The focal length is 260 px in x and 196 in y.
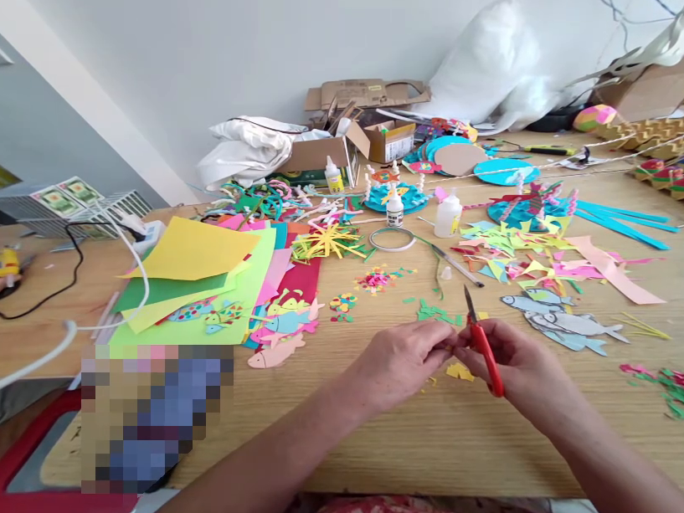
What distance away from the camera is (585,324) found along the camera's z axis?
0.335 m

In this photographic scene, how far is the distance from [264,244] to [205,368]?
288 millimetres

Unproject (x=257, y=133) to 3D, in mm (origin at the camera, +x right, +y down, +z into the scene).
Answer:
(-203, -391, 601)

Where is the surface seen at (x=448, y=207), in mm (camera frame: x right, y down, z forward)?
(183, -112, 439)

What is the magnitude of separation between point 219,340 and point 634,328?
1.753 feet

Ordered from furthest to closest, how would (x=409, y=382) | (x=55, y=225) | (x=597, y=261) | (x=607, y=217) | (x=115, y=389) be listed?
(x=55, y=225)
(x=607, y=217)
(x=597, y=261)
(x=115, y=389)
(x=409, y=382)

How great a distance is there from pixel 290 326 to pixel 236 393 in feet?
0.382

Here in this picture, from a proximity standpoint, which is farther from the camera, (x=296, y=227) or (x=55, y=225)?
(x=55, y=225)

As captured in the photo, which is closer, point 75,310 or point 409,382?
point 409,382

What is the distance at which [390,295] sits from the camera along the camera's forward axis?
0.416 m

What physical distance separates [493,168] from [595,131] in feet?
1.488

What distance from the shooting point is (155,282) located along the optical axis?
500 millimetres

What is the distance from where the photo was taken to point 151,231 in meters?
0.645

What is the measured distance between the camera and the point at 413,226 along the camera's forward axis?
537mm

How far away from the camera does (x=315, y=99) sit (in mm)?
849

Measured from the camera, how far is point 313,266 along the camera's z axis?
1.594 feet

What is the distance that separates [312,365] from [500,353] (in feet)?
0.720

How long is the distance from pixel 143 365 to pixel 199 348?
0.066 meters

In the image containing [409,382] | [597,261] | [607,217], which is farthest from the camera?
[607,217]

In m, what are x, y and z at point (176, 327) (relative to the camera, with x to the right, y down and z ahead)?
(-0.255, 0.144, 0.422)

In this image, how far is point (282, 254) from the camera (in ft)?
1.701

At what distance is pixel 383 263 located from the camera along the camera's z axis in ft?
1.542

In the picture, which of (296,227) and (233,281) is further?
(296,227)
